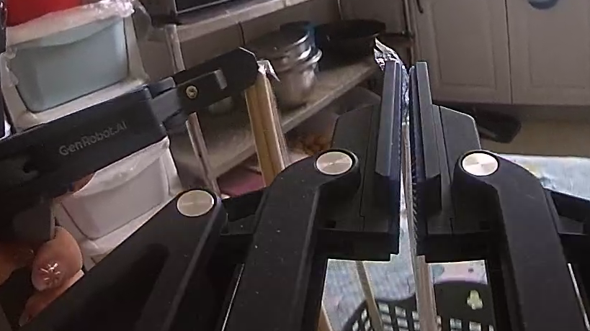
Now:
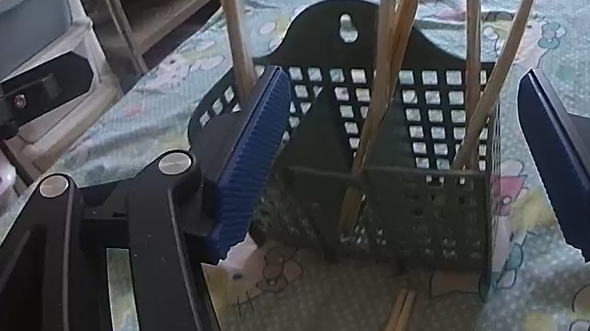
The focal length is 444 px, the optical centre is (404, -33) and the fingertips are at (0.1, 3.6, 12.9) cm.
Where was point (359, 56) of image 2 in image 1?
[478, 317]
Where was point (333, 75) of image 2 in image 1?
[453, 322]
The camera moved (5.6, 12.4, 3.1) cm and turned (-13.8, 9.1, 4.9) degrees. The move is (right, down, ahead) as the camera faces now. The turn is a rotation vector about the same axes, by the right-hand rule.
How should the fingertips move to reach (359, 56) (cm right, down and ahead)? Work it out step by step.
Match in image 1: (478, 317)
Lens distortion: too large to triangulate
Depth: about 26.2 cm
Right of the camera: about -2.7 cm
Down from the camera: about 5.4 cm
Offset = (right, down, depth) - fingertips = (-2.7, 5.4, 26.2) - (0.1, 3.6, 12.9) = (-2.8, 1.8, 13.3) cm
Between the fingers? no
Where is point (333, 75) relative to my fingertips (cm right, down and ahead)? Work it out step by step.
Match in image 1: (453, 322)
Lens distortion: too large to triangulate
Depth: about 27.5 cm
Right of the camera: about -4.5 cm
Down from the camera: about 6.9 cm
Offset = (right, down, depth) - fingertips = (-4.5, 6.9, 27.5) - (0.1, 3.6, 12.9) = (-4.6, 3.3, 14.6) cm
Between the fingers? no
